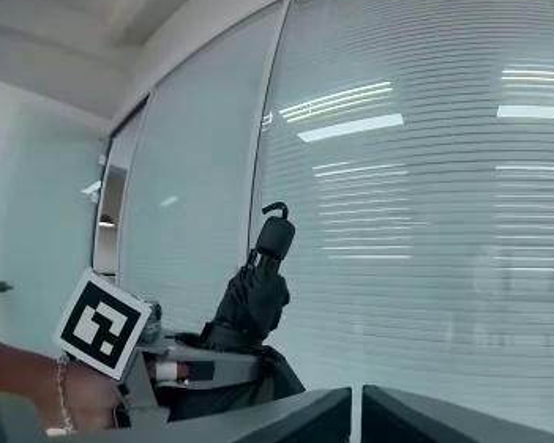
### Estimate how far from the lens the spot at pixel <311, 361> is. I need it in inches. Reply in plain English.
The spot at pixel <311, 361> appears at a camera distance of 24.1 in.

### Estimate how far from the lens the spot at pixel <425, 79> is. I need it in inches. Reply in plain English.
The spot at pixel <425, 79> appears at a camera distance of 22.8 in.

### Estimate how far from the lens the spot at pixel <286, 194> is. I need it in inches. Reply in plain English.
The spot at pixel <286, 194> appears at a camera distance of 31.0 in.

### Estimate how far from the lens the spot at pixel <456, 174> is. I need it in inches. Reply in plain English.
The spot at pixel <456, 174> appears at a camera distance of 18.5 in.

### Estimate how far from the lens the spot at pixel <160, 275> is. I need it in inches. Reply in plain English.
The spot at pixel <160, 275> appears at a camera distance of 49.9 in.

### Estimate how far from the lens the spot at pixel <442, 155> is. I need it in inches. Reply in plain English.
The spot at pixel <442, 155> appears at a camera distance of 19.8 in.

